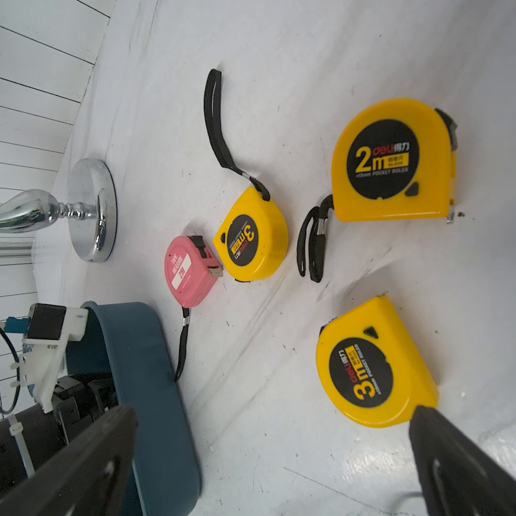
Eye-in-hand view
How far should I advance the hand so its fingertips are level with the pink tape measure?
0.17 m
If you want to line up with the pink tape measure, is it a left or a right move?
left
